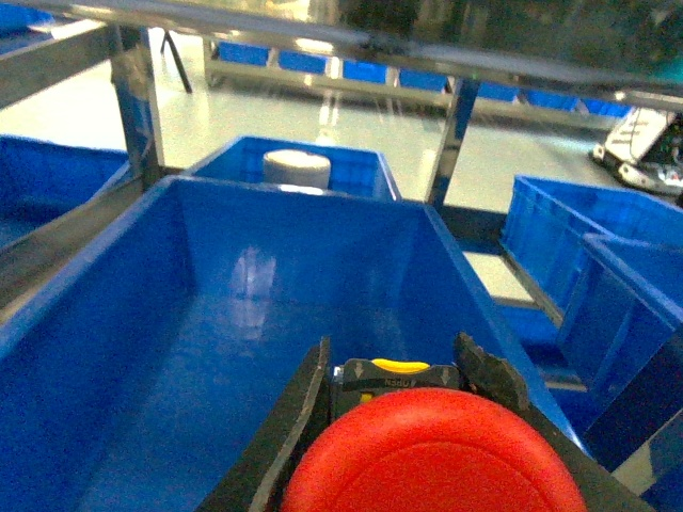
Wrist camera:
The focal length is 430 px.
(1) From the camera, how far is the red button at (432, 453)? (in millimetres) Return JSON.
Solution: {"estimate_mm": 61}
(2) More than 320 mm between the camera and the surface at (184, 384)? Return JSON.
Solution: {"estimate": true}
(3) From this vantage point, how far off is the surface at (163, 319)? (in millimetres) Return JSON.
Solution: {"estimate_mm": 527}
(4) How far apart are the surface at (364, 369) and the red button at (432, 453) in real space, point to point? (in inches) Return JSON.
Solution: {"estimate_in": 1.3}
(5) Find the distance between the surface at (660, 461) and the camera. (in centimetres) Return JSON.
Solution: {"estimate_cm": 29.8}
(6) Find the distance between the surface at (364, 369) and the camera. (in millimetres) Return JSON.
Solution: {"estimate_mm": 91}
